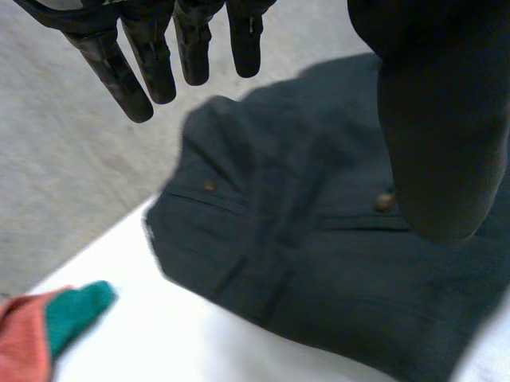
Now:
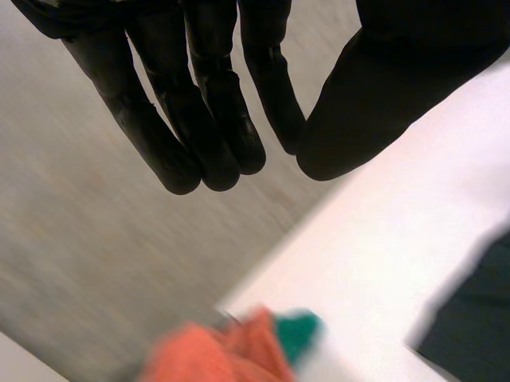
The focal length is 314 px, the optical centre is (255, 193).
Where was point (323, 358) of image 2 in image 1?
[99, 333]
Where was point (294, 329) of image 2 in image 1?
[72, 302]
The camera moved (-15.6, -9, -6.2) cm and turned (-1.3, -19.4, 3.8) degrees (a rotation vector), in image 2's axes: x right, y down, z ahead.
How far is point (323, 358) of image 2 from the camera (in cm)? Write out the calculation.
In image 1: (99, 333)
Lens distortion: small
Corrected for the turn = (99, 333) rotated by (1.3, 19.4, -3.8) degrees = (225, 318)
Disparity in x = 225 - 323 = -98 px
Pixels from centre = 225 - 255 = -30 px
Depth = (focal length · move right - pixels from centre · move ahead) / disparity = (314 · (-15.6) - (-30) · (-6.2)) / (-98) = (-4898.4 - 186) / (-98) = -5084.4 / (-98) = 51.9 cm
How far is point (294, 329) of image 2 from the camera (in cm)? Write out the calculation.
In image 1: (72, 302)
Lens distortion: small
Corrected for the turn = (72, 302) rotated by (1.3, 19.4, -3.8) degrees = (202, 289)
Disparity in x = 202 - 294 = -92 px
Pixels from centre = 202 - 255 = -53 px
Depth = (focal length · move right - pixels from centre · move ahead) / disparity = (314 · (-15.6) - (-53) · (-6.2)) / (-92) = (-4898.4 - 328.6) / (-92) = -5227 / (-92) = 56.8 cm
